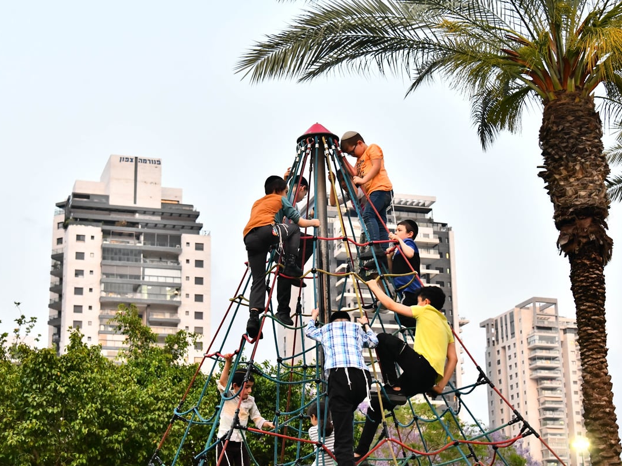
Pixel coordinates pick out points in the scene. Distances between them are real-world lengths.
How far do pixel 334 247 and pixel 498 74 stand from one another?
211ft

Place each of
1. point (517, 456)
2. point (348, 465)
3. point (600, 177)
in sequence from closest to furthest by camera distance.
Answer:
point (348, 465)
point (600, 177)
point (517, 456)

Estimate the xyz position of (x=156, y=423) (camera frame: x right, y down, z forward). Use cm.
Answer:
(-293, 363, 1787)

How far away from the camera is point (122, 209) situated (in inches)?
3079

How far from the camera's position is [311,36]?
12.7m

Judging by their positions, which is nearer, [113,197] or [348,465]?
[348,465]

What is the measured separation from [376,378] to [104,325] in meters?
67.4

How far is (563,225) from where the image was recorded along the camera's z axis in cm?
1263

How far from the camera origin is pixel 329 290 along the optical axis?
9.69 m

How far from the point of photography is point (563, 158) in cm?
1267

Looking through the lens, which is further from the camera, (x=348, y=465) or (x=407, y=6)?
(x=407, y=6)

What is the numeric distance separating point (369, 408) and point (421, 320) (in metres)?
0.95

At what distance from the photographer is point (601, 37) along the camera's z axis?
1192 centimetres

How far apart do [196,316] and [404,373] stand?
228 feet

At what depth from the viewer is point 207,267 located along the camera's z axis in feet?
258

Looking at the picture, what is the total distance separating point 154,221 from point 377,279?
70696 millimetres

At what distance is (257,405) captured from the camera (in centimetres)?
2077

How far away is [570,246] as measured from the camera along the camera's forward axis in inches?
496

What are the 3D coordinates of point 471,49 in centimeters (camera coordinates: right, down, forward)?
(220, -252, 1282)

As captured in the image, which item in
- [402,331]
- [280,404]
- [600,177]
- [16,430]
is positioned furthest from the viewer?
[280,404]

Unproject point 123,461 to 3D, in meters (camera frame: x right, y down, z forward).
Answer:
(-3.58, 4.37, 18.00)

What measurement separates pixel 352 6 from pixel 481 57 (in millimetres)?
1882

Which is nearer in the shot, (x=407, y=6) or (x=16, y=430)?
(x=407, y=6)
